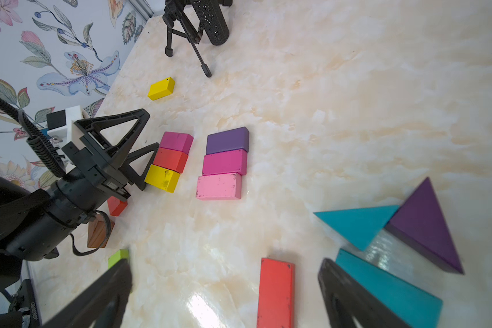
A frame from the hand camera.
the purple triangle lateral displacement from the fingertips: right by 134 millimetres
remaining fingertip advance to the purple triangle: 36 millimetres
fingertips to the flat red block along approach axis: 41 millimetres
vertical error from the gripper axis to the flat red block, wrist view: down by 89 millimetres
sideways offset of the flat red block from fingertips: right by 45 millimetres
